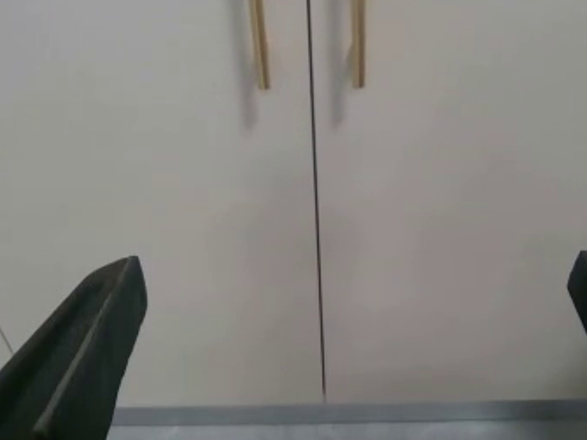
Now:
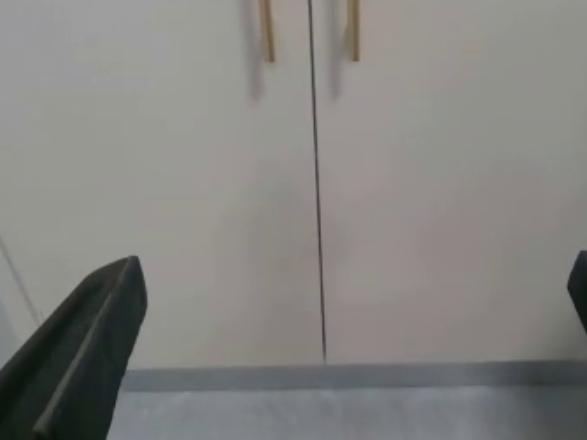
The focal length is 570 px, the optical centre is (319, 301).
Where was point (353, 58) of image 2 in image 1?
[357, 84]
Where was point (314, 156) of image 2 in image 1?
[313, 187]
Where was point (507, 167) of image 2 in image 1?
[525, 199]
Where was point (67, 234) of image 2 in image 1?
[43, 268]
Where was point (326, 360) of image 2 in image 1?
[326, 397]
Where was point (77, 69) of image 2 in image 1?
[49, 93]
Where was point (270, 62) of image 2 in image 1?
[264, 88]
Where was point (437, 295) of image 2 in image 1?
[445, 331]
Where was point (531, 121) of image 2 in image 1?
[554, 150]
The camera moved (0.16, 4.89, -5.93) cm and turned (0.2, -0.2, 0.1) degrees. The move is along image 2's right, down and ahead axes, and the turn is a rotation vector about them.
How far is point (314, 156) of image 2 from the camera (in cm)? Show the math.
Match in image 1: (313, 187)
Lens distortion: small
With the camera's turn undone = (313, 187) rotated by (-0.2, 0.2, -0.1) degrees = (315, 189)
Shift in y = 189 - 156 = 33 px
Pixels from centre = 189 - 301 = -112 px
Depth = (focal length * move down - pixels from centre * move ahead) / shift = (570 * 4.89 - (-112) * (-5.93)) / 33 = (2787.3 - 664.16) / 33 = 2123.14 / 33 = 64.3 cm
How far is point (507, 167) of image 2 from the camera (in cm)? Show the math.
Match in image 1: (525, 199)
Lens distortion: small
With the camera's turn undone = (525, 199) rotated by (-0.2, 0.2, -0.1) degrees = (527, 201)
Shift in y = 201 - 167 = 34 px
Pixels from centre = 201 - 301 = -100 px
Depth = (focal length * move down - pixels from centre * move ahead) / shift = (570 * 4.89 - (-100) * (-5.93)) / 34 = (2787.3 - 593) / 34 = 2194.3 / 34 = 64.5 cm
